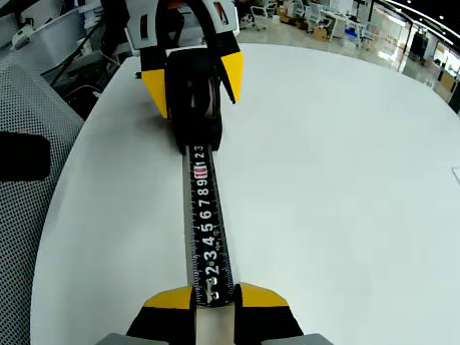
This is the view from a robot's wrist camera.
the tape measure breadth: 2.4 centimeters
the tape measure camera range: 13.0 centimeters
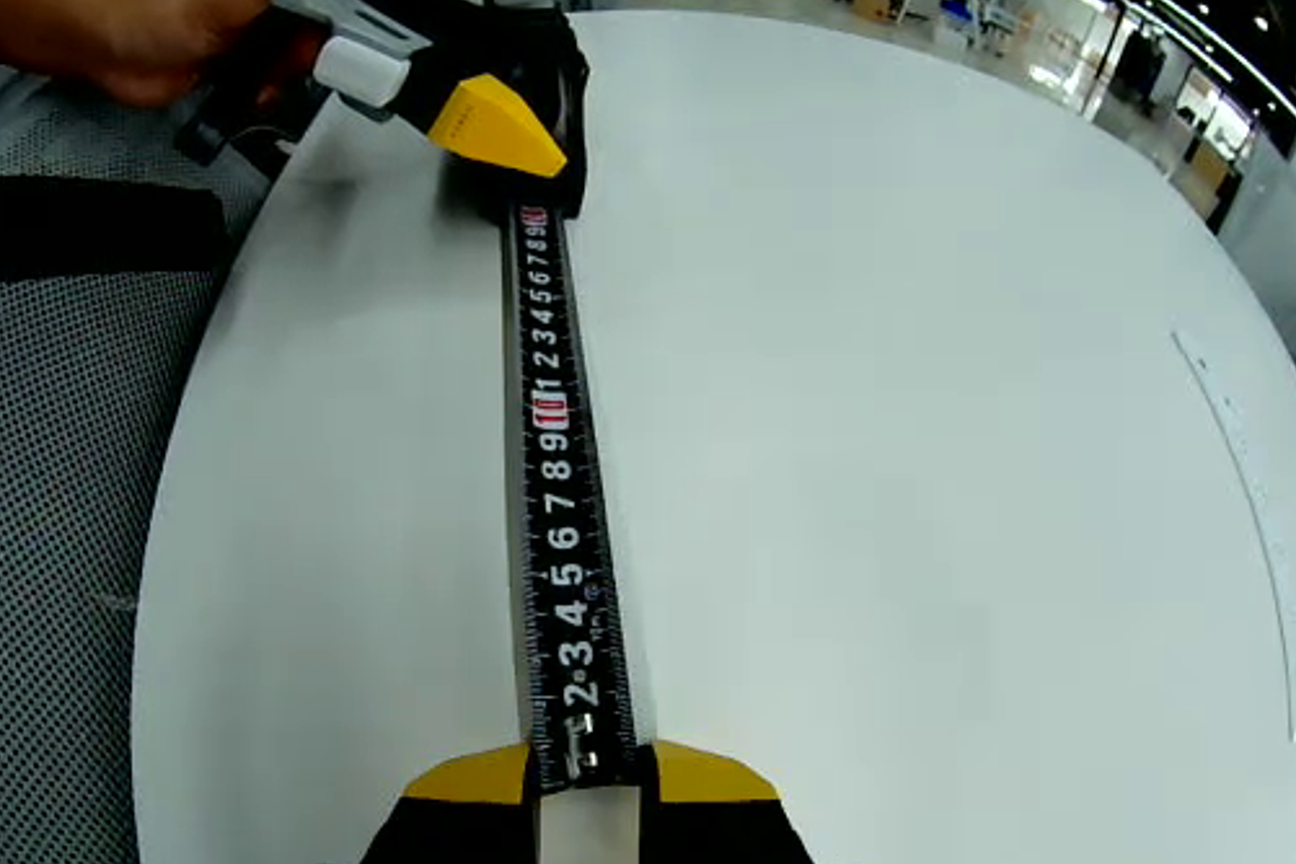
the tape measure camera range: 10.8 centimeters
